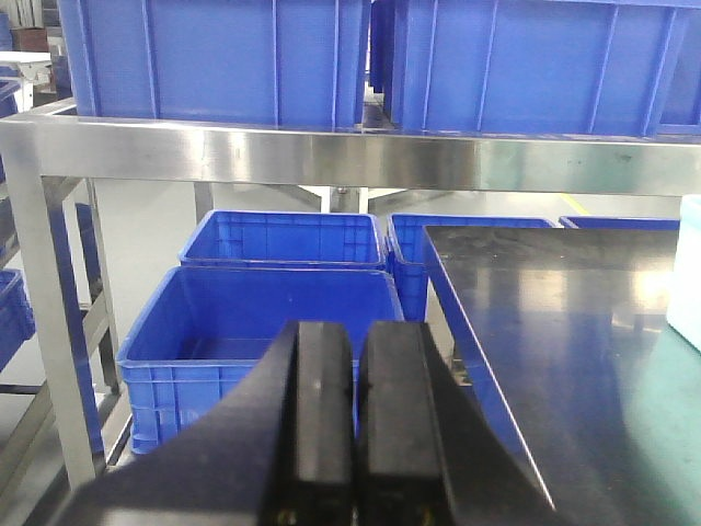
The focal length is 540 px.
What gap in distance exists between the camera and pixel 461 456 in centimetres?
7.6

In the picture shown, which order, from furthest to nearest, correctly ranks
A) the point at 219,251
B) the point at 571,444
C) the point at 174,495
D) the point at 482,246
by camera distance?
the point at 219,251 → the point at 482,246 → the point at 571,444 → the point at 174,495

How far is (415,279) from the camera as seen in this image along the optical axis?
1074mm

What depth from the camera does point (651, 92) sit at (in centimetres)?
63.8

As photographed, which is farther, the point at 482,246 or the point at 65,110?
the point at 65,110

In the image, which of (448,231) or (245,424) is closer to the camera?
(245,424)

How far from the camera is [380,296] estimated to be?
1104mm

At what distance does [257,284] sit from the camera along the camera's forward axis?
1.058m

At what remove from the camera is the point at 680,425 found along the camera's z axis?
326 mm

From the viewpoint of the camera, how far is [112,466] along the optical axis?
0.933 m

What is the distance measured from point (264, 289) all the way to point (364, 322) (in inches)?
8.63

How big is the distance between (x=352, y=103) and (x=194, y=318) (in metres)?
0.617

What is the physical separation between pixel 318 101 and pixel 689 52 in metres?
0.504

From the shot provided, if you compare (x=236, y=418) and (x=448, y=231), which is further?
(x=448, y=231)

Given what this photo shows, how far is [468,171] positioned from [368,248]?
0.784 m

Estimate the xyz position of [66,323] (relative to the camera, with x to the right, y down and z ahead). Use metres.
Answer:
(-0.320, 0.099, 0.643)

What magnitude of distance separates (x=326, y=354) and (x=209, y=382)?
700 mm

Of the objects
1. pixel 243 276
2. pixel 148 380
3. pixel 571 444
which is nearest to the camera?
pixel 571 444

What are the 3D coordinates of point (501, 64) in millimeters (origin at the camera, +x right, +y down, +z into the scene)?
(186, -200, 621)

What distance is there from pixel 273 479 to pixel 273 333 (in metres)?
1.049

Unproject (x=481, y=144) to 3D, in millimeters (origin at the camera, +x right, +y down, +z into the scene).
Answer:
(153, -102, 581)

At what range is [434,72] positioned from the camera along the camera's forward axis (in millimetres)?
620

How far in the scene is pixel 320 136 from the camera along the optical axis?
57.2cm
